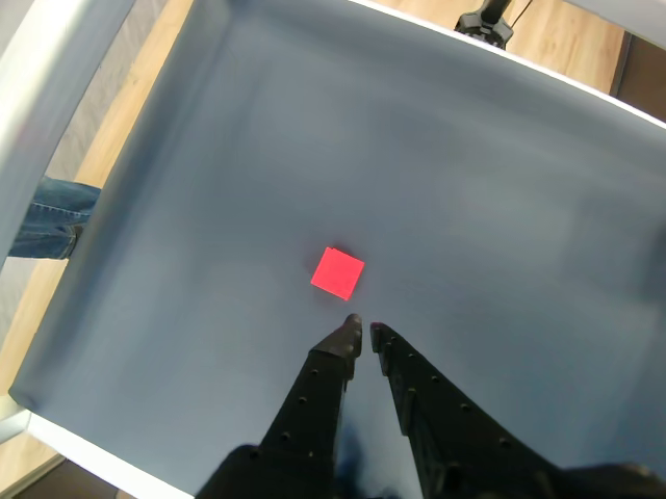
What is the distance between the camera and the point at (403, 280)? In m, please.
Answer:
0.210 meters
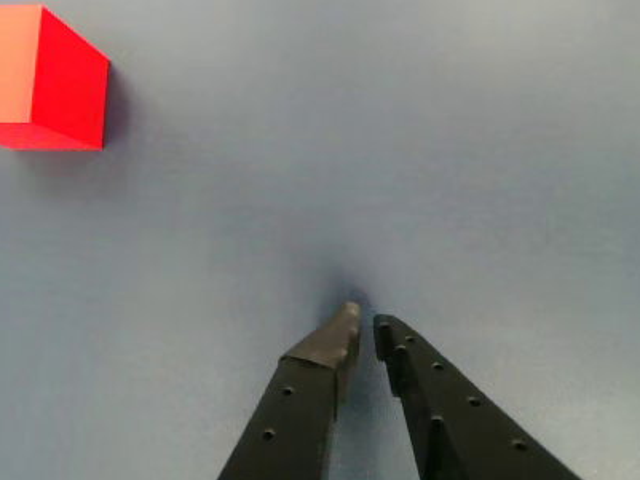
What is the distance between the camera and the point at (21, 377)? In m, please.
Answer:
0.158 meters
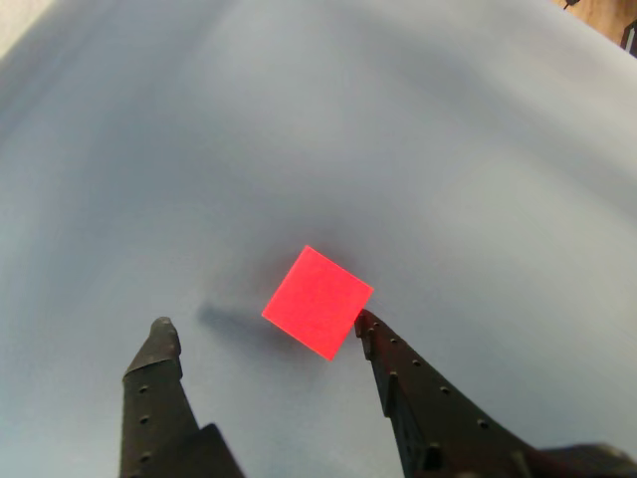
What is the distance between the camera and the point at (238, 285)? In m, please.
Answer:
0.139 meters
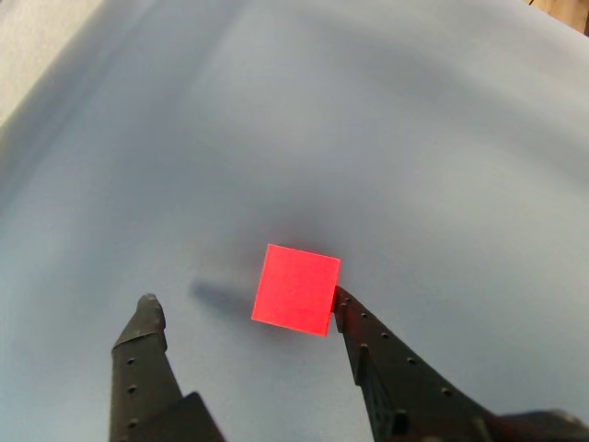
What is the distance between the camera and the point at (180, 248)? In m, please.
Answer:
0.138 meters
